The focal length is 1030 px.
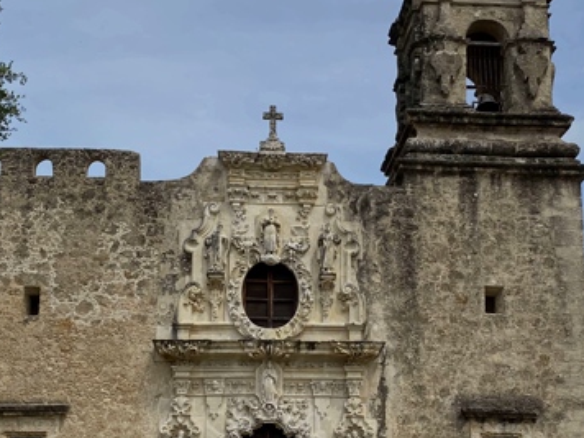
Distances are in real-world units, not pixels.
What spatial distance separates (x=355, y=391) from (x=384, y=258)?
271 cm

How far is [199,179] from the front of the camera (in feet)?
66.4

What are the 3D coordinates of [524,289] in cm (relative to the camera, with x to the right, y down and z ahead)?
(457, 139, 2010)

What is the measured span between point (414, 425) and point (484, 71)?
316 inches

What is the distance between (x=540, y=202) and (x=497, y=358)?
3.33 m

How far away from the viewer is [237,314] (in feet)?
63.1

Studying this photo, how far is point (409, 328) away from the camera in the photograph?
772 inches

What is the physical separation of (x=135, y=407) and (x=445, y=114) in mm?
8414

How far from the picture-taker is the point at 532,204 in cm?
2057

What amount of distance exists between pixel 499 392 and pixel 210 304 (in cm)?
576

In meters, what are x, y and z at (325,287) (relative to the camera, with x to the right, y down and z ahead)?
(0.65, 1.31, 19.54)

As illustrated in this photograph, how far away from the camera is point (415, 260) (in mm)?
19991

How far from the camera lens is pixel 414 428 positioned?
1908cm

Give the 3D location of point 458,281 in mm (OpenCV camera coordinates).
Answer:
(3257, 1220, 19988)

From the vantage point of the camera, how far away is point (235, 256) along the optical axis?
19.6 m

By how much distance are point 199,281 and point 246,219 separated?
1539 millimetres

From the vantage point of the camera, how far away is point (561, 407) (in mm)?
19517

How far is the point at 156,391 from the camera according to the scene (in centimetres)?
1904
